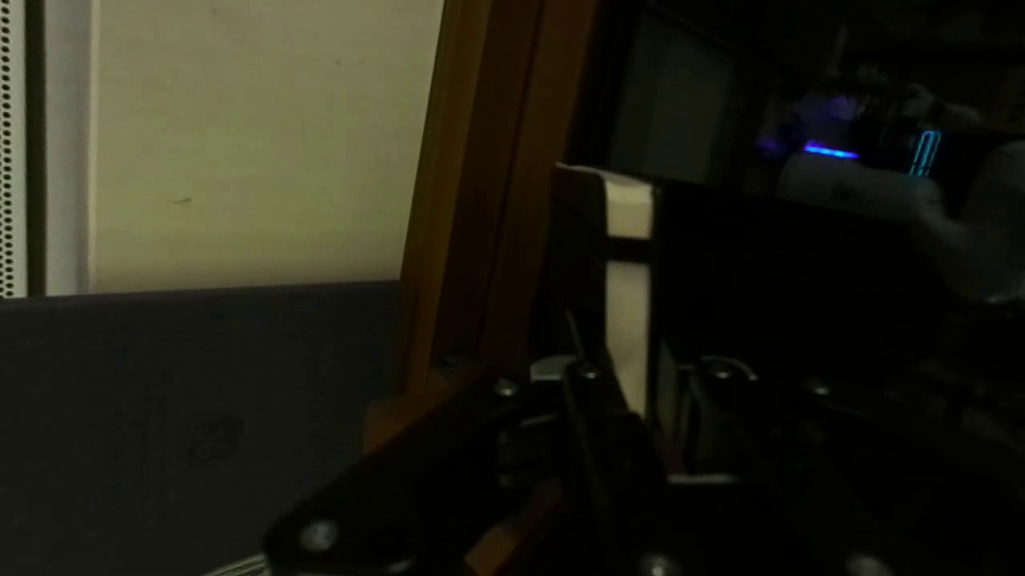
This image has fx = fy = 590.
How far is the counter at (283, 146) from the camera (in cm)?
24.9
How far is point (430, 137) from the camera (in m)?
0.305
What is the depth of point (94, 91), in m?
0.210
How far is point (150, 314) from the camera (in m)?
0.238
